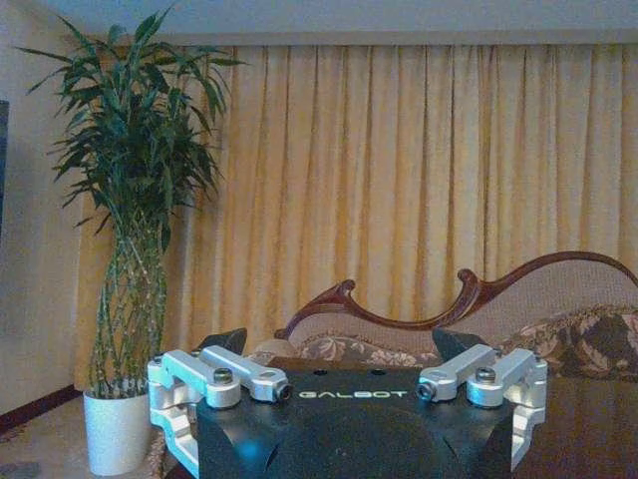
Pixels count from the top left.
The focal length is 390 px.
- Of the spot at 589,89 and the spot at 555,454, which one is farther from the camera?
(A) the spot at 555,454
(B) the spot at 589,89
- (B)
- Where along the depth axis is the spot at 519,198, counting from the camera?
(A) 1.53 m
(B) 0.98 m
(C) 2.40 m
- (C)
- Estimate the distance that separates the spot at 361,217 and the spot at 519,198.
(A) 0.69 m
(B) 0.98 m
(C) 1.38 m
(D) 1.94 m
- (B)
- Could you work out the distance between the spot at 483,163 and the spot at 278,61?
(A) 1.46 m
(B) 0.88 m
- (A)
